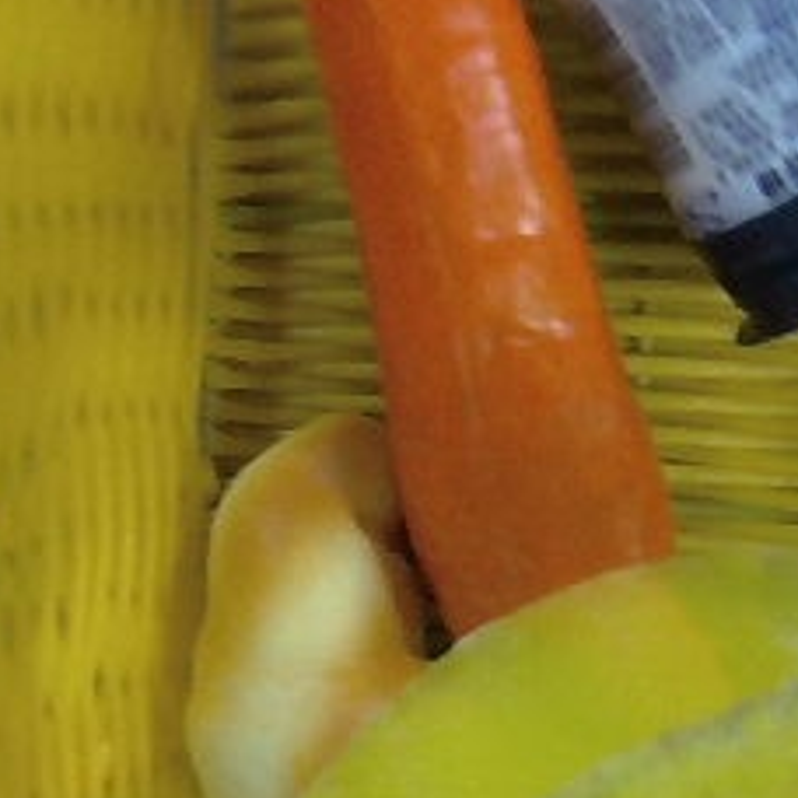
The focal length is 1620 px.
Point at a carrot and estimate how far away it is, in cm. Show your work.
Position in the image: (526, 470)
Edge pixels: (352, 195), (557, 137)
Size in pixels = √((557 − 352)² + (195 − 137)²) = 213 px
True size ≈ 2.8 cm
Depth = focal length × true size / size in pixels = 1620 × 2.8 / 213 = 21.3 cm
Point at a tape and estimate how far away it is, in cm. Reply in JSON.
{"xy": [691, 757], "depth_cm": 11.2}
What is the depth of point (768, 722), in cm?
11.2
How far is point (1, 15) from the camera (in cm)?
21.1
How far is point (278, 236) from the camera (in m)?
0.257
